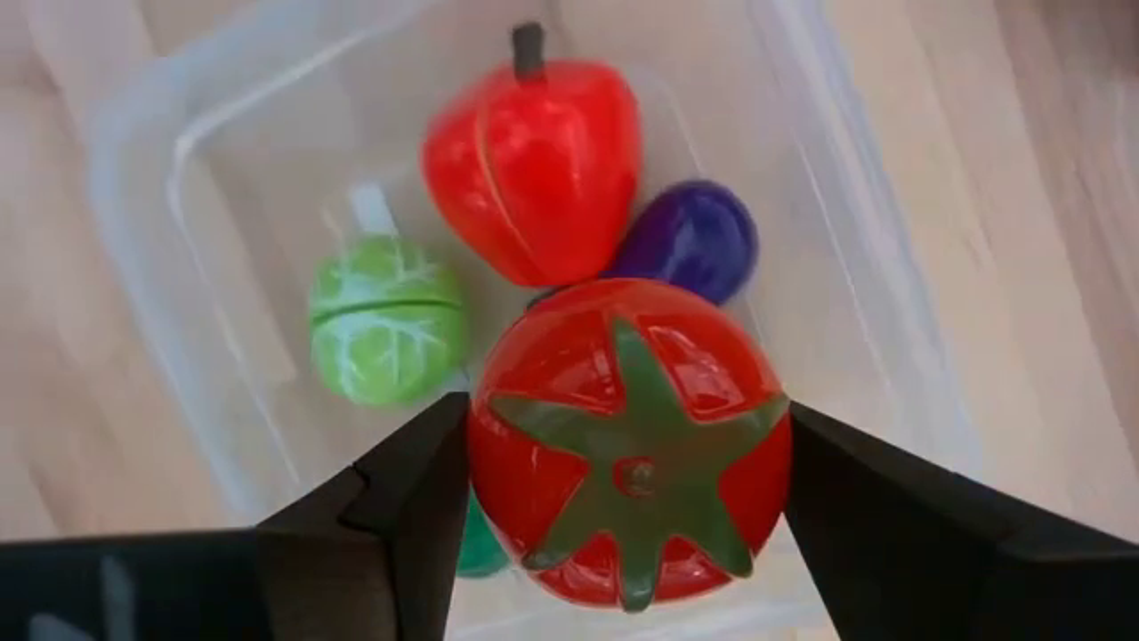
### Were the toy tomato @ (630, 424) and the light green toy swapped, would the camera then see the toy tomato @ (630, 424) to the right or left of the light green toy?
left

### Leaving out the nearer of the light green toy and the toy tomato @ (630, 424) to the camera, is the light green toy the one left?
yes

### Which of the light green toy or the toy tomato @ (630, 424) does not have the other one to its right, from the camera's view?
the toy tomato

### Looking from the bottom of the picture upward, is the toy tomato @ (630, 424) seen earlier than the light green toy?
yes

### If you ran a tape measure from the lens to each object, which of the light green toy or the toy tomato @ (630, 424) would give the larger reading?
the light green toy

